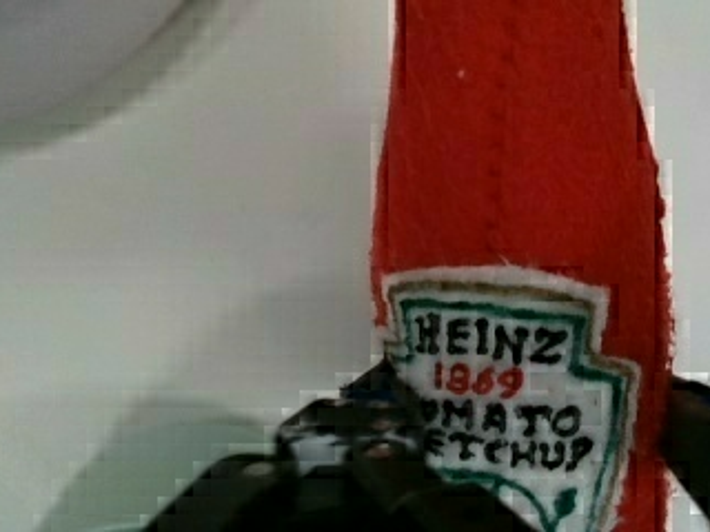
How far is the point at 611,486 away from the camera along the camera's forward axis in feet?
0.456

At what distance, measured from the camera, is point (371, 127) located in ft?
0.832

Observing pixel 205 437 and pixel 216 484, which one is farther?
pixel 205 437

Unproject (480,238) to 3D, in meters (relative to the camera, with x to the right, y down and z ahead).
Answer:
(0.024, -0.005, 0.129)

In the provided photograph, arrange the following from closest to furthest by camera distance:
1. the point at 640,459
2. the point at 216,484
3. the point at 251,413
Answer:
1. the point at 216,484
2. the point at 640,459
3. the point at 251,413

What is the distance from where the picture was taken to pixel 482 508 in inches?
3.33

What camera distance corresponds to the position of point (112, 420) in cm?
24.9

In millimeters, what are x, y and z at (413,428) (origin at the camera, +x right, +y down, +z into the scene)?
(10, 29, 120)

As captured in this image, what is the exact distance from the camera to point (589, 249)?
0.128 m

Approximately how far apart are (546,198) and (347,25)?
0.519 feet

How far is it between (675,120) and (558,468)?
15.6cm

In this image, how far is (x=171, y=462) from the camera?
0.244 metres

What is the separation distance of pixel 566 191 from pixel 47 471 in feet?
0.696

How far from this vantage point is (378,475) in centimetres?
10.2

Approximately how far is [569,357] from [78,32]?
0.766 feet

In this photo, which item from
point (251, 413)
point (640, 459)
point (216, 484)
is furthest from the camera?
point (251, 413)

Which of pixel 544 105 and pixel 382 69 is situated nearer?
pixel 544 105

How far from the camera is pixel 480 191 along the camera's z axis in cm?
12.9

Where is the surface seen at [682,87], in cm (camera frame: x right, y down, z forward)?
(11.7, -6.4, 24.0)

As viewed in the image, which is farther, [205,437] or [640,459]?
[205,437]

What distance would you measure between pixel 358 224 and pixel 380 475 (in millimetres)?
154

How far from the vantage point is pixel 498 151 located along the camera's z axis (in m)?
0.128

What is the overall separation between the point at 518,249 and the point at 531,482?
0.047 m
